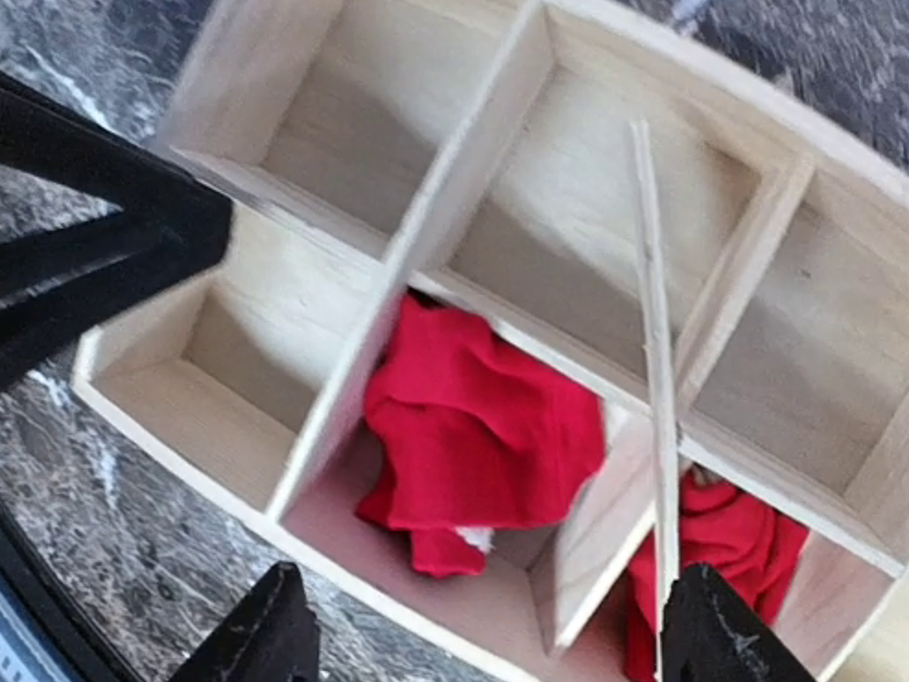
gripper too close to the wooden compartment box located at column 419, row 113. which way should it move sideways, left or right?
Right

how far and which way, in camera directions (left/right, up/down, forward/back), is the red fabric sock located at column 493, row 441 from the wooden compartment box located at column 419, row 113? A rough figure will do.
2 cm right, 10 cm down, 2 cm back

